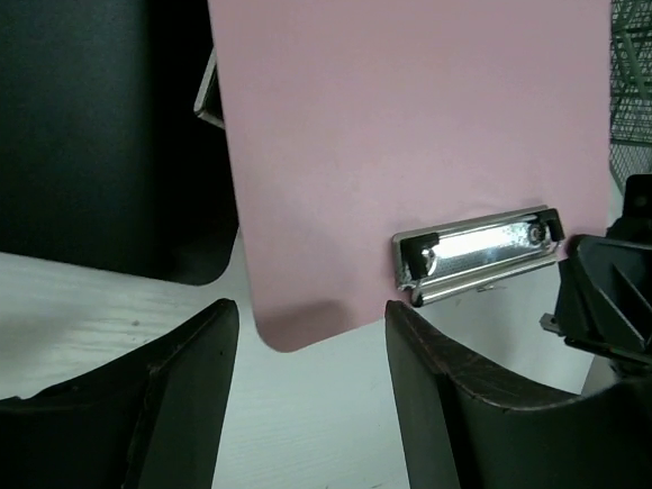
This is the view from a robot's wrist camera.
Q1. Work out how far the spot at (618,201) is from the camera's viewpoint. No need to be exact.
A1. Approx. 53 cm.

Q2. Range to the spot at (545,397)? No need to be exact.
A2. Approx. 6 cm.

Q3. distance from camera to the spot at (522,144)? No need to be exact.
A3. Approx. 20 cm.

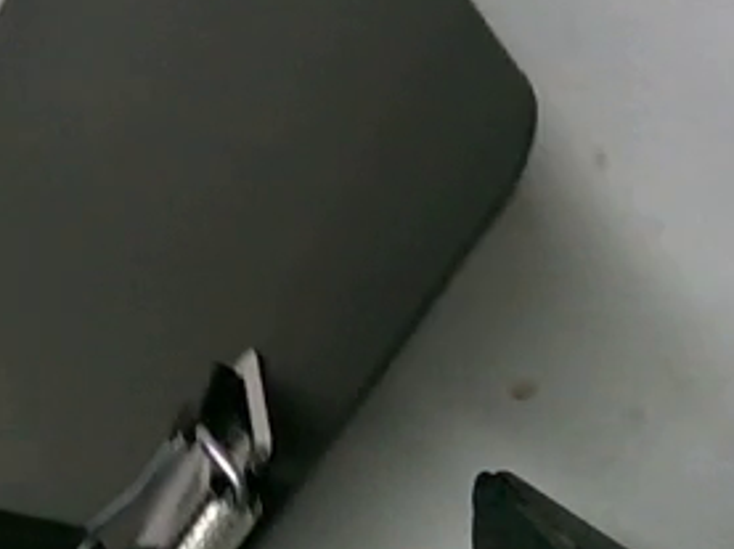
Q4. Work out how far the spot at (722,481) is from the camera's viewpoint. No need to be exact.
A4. Approx. 18 cm.

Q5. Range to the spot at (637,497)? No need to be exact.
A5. Approx. 19 cm.

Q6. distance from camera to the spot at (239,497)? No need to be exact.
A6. Approx. 14 cm.

